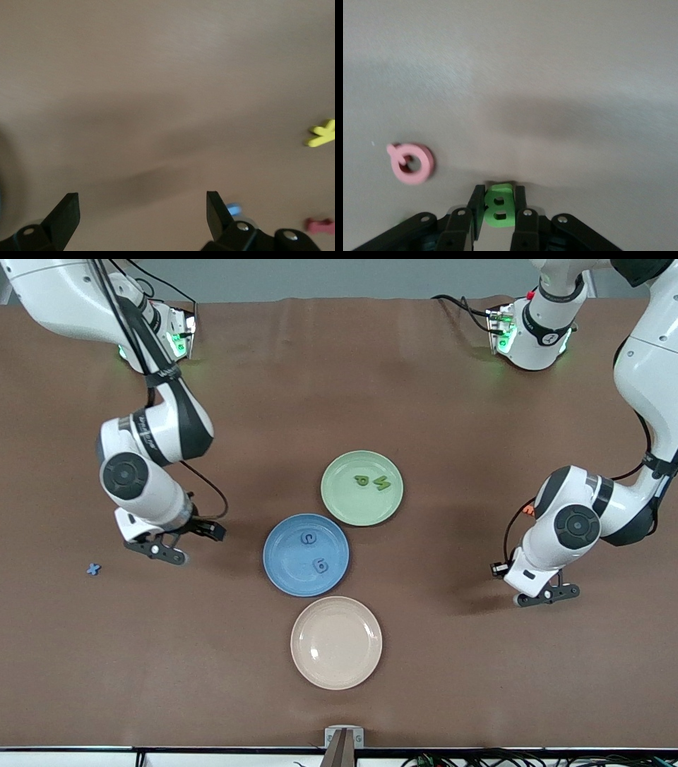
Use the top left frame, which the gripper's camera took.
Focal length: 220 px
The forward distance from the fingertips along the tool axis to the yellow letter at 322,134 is 7.2 cm.
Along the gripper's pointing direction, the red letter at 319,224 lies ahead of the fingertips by 8.1 cm.
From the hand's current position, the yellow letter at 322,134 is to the right.
